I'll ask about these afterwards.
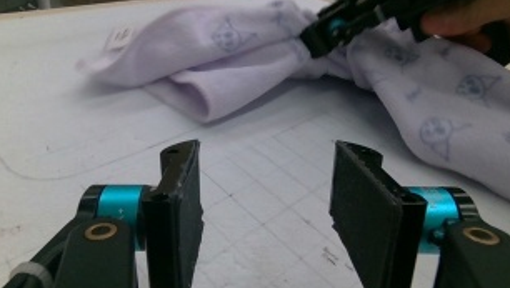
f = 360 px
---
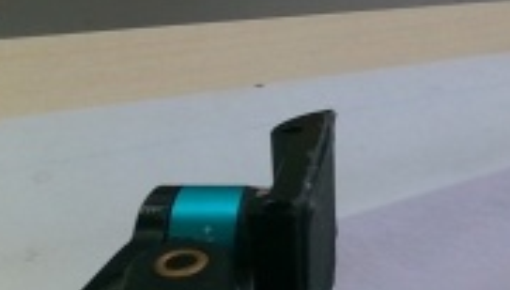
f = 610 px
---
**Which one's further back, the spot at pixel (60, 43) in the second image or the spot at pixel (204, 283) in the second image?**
the spot at pixel (60, 43) in the second image

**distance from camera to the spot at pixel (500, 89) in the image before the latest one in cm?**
22.6 centimetres

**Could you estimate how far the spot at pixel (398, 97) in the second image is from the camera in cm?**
28.7 centimetres

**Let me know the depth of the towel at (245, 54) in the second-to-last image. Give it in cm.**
26.2 centimetres

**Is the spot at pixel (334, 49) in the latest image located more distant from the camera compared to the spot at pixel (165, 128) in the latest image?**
yes

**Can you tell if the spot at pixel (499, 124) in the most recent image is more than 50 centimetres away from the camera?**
no

